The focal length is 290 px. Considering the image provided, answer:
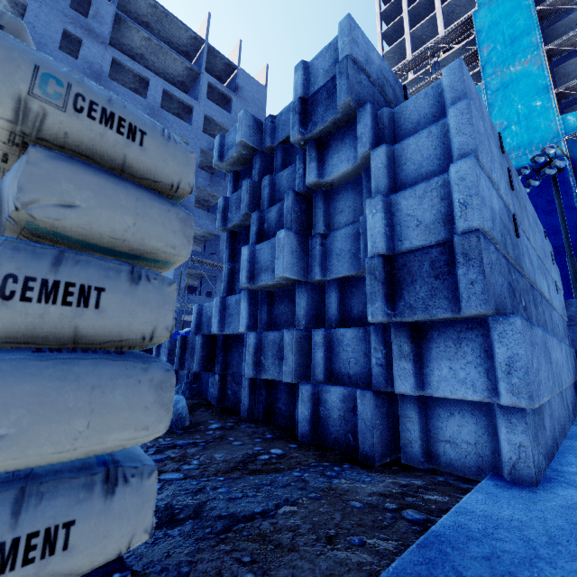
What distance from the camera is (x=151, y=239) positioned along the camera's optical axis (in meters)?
0.68

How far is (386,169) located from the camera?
1.80 m

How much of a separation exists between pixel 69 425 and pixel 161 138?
2.19 feet

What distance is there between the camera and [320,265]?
2.22m

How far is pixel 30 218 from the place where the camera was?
53cm

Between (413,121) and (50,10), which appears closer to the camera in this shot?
(413,121)

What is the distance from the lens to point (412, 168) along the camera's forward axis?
1.73 meters

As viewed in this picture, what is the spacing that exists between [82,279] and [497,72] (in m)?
34.8

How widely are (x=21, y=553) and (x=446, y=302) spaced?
154cm

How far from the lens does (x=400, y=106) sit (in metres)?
1.98

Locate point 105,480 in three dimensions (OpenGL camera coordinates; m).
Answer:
(-0.35, -0.37, -0.55)

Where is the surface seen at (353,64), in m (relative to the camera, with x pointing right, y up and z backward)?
(0.47, 1.61, -2.07)

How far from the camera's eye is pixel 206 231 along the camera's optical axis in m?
26.9

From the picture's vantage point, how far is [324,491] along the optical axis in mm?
1227

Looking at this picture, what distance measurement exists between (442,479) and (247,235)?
8.10 feet

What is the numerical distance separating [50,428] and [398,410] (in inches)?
69.1

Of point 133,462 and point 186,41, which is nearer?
point 133,462

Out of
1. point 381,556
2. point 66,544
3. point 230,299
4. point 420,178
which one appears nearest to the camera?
point 66,544

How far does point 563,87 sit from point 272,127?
29.7m

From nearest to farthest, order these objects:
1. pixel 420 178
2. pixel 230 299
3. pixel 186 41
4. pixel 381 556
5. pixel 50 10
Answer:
pixel 381 556 → pixel 420 178 → pixel 230 299 → pixel 50 10 → pixel 186 41

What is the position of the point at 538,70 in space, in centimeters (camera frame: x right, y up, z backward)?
(1913, 1665, -2206)

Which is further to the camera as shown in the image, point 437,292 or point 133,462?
point 437,292

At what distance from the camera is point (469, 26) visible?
1099 inches
